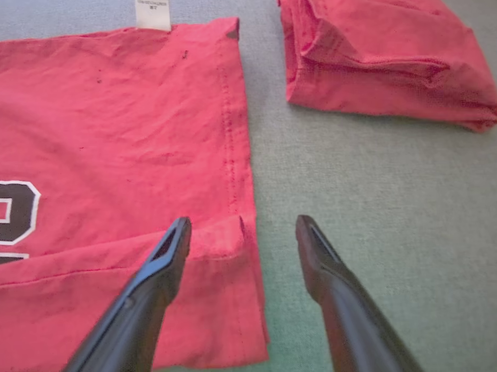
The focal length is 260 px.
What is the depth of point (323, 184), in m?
0.17
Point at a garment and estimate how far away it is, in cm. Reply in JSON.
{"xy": [384, 56], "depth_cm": 16.1}
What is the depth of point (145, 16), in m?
0.20
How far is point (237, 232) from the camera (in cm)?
13.9
